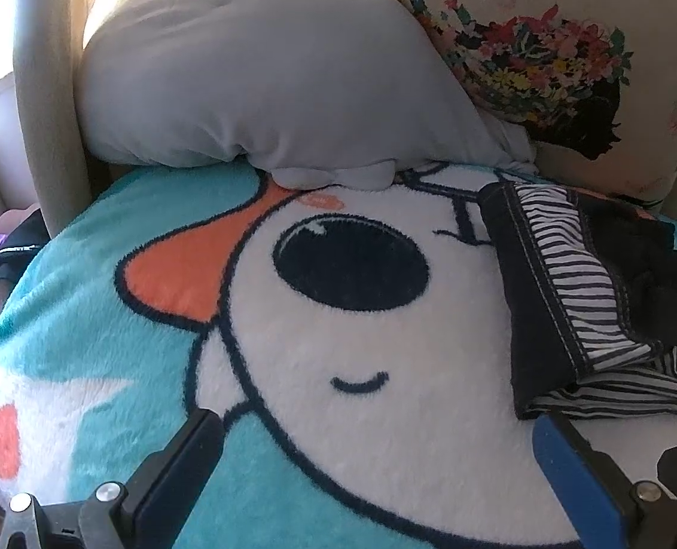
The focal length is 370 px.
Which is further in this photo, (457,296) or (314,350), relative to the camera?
(457,296)

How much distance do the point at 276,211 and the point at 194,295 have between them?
0.10m

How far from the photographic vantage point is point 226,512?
0.13 m

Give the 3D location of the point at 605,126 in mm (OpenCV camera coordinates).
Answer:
(236, -142, 249)

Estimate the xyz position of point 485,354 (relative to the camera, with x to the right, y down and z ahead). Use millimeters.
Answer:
(81, 44, 189)

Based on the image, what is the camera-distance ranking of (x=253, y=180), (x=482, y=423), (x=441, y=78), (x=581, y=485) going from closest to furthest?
(x=581, y=485), (x=482, y=423), (x=441, y=78), (x=253, y=180)

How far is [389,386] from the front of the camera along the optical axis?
0.579 ft

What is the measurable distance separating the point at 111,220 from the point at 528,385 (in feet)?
1.09

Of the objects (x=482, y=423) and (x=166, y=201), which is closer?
(x=482, y=423)

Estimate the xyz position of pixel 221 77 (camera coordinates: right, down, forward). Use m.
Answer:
(-0.096, -0.158, 0.254)

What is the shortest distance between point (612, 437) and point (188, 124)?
1.240ft

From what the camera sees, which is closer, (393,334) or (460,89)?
(393,334)

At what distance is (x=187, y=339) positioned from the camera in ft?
0.64

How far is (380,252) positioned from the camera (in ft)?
0.82

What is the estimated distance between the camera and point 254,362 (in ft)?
0.61

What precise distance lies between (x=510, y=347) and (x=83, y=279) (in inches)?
11.60

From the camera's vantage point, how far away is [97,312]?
208 mm

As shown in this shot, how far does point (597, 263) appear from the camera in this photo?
0.523 ft

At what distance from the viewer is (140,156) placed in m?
0.32

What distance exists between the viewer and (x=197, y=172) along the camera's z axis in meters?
0.34

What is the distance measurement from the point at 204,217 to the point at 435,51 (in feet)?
0.80

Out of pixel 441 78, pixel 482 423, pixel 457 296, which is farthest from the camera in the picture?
pixel 441 78

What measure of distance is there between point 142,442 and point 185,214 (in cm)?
18.9
